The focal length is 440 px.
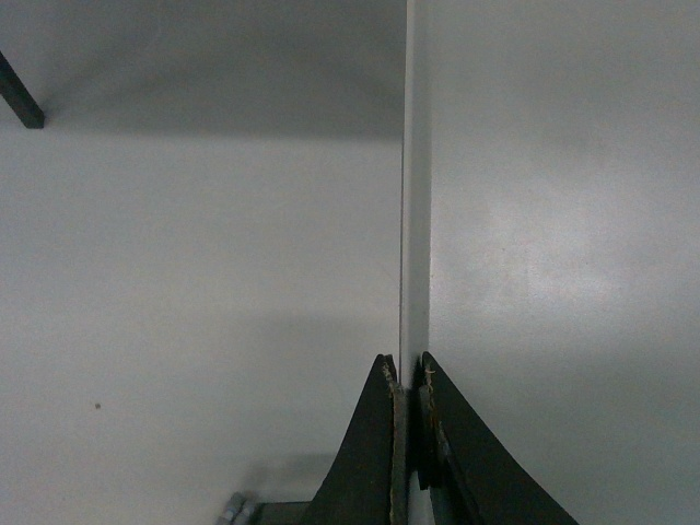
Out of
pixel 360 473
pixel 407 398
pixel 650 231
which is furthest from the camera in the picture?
pixel 650 231

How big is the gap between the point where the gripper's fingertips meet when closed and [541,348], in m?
0.037

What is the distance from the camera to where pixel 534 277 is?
112mm

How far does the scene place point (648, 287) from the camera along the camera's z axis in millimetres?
114

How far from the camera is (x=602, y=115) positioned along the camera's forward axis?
4.78 inches

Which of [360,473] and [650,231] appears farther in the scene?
[650,231]

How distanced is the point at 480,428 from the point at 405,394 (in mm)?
20

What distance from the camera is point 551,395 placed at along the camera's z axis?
106 mm

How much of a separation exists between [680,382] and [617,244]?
3.8cm

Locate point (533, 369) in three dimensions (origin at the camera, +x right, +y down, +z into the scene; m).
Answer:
(0.042, 0.024, 0.107)

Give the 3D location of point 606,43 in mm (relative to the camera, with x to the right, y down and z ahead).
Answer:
(71, -66, 127)

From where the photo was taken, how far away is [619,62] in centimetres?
12.5

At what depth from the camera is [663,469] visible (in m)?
0.106

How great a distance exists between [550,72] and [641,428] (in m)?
0.096

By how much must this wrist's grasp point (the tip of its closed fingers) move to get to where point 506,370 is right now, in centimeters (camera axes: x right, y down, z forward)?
(2.6, 0.1, 0.6)

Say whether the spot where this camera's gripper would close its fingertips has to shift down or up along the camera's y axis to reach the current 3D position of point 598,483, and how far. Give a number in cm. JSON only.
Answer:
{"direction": "down", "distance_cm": 2.8}

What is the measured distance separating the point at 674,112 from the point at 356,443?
0.127 m

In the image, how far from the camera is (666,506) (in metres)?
0.104

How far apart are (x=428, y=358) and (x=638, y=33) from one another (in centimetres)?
11.6

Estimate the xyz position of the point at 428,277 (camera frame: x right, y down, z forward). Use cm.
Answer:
(1.7, 0.1, 11.1)

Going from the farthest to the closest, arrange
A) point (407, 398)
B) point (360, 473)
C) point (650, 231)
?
point (650, 231) → point (407, 398) → point (360, 473)

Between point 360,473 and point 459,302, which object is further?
point 459,302

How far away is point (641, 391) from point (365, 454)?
0.258ft

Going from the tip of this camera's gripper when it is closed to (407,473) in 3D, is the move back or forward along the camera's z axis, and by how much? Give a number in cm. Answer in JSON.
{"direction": "back", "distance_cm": 2.6}

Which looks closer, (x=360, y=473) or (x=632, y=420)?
(x=360, y=473)

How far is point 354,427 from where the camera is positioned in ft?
0.245

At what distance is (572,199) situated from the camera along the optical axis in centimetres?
11.7
